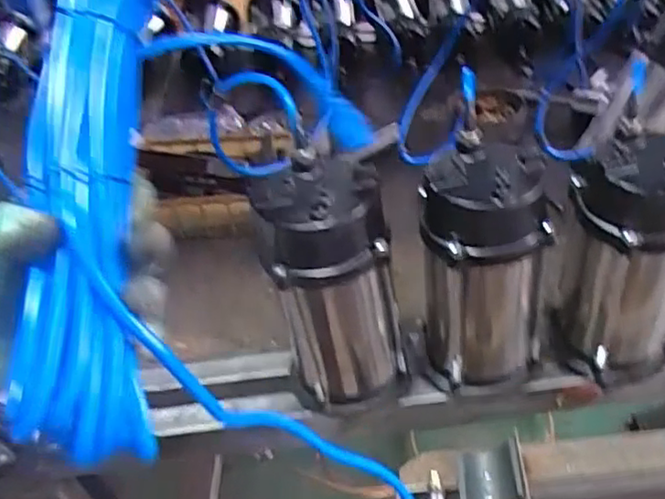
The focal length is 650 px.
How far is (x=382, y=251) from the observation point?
1.940 ft

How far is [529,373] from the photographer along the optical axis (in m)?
0.688

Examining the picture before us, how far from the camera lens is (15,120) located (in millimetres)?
1307

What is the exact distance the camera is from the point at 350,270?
589 millimetres

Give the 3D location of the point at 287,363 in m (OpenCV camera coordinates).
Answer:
(-0.047, 0.131, 0.767)

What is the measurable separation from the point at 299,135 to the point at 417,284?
1.008ft

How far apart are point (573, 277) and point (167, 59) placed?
96.9 centimetres

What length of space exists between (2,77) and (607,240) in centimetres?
117.4

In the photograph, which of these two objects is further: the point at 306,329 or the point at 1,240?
the point at 306,329

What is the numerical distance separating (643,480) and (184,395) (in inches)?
19.73

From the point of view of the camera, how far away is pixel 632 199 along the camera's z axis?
540 millimetres

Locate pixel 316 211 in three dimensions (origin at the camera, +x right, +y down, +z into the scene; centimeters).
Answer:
(-1.1, -3.2, 56.5)

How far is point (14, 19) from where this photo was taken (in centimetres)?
144.5

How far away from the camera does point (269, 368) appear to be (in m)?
0.772

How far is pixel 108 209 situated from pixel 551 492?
0.497 meters

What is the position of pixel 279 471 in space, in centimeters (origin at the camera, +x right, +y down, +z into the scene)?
(-10.5, 48.2, 144.3)

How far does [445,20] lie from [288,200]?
896 millimetres

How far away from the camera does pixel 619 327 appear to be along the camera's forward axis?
2.122ft

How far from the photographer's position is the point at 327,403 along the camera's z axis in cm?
70.1
